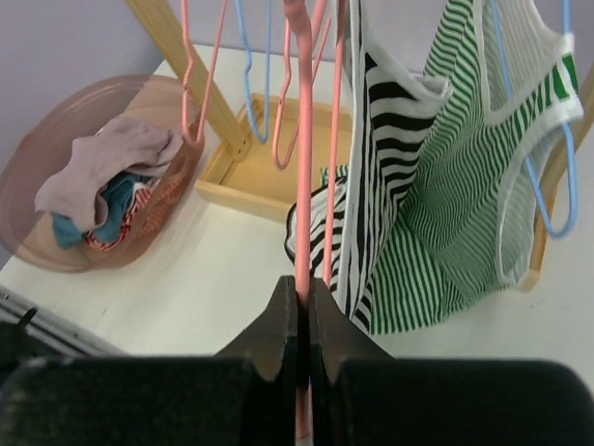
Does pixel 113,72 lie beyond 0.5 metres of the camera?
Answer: Yes.
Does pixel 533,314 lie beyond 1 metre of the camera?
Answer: No.
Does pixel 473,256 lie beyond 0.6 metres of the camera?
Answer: No.
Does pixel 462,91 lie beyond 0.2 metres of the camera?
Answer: Yes.
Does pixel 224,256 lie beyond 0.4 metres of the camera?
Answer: Yes.
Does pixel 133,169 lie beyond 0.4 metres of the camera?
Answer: Yes.
